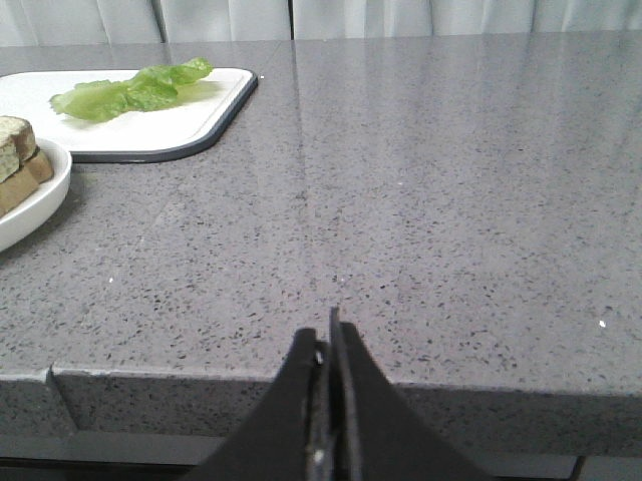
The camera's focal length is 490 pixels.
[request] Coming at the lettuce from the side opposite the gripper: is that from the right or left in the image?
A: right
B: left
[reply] B
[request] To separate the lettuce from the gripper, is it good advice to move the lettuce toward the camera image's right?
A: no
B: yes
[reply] A
